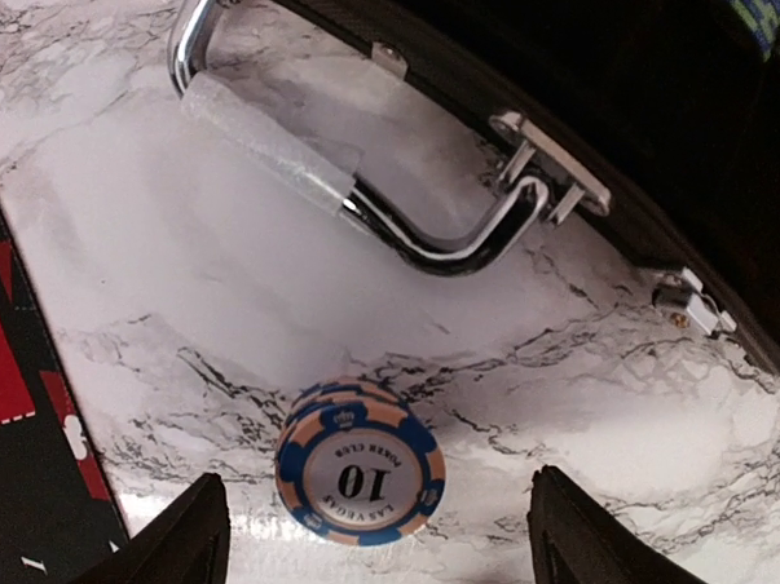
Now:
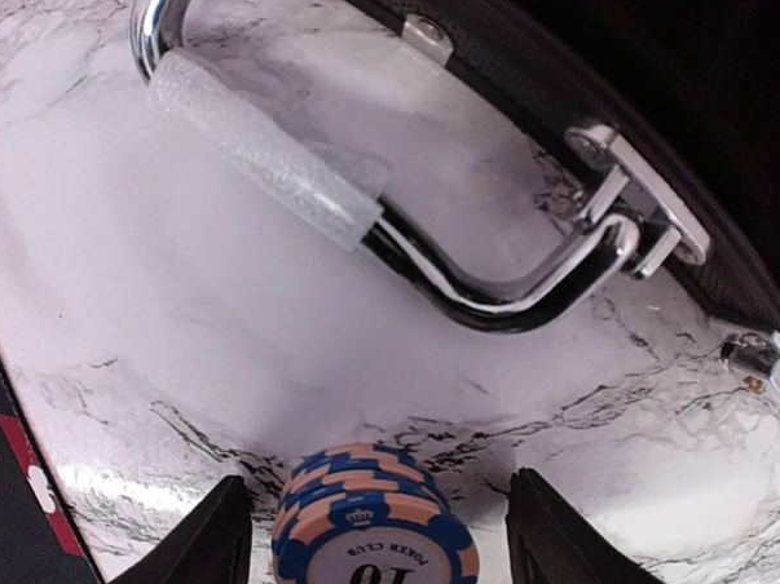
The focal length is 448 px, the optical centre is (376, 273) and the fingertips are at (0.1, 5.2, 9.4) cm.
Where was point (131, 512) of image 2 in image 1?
[154, 452]
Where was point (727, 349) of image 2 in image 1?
[655, 294]
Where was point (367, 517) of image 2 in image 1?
[350, 418]
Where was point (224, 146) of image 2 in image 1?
[241, 142]
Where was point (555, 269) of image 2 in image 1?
[488, 222]
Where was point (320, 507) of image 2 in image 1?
[312, 415]
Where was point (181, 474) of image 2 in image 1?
[200, 412]
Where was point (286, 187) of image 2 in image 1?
[287, 170]
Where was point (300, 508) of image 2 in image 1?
[297, 421]
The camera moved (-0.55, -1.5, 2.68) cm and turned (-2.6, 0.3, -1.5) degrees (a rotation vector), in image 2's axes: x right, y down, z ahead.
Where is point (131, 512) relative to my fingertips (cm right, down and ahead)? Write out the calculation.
Match in image 1: (154, 452)
Lens distortion: too large to triangulate
Depth by eye ≈ 9.4 cm
Right of the camera ≈ -6.5 cm
Down from the camera ≈ 6.3 cm
From the fingertips = (right, down, depth) − fingertips = (-6.5, 6.3, 9.4) − (0.1, 5.2, 9.4) = (-6.6, 1.1, 0.0) cm
Would closing now pinch that exact spot? no
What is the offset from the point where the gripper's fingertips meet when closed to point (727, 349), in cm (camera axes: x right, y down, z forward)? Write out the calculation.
Match in image 1: (655, 294)
Lens distortion: too large to triangulate
Depth by eye ≈ 8.3 cm
Right of the camera ≈ 8.4 cm
Down from the camera ≈ 1.8 cm
From the fingertips = (right, down, depth) − fingertips = (8.4, 1.8, 8.3) − (0.1, 5.2, 9.4) = (8.3, -3.4, -1.1) cm
Would closing now pinch that exact spot? no
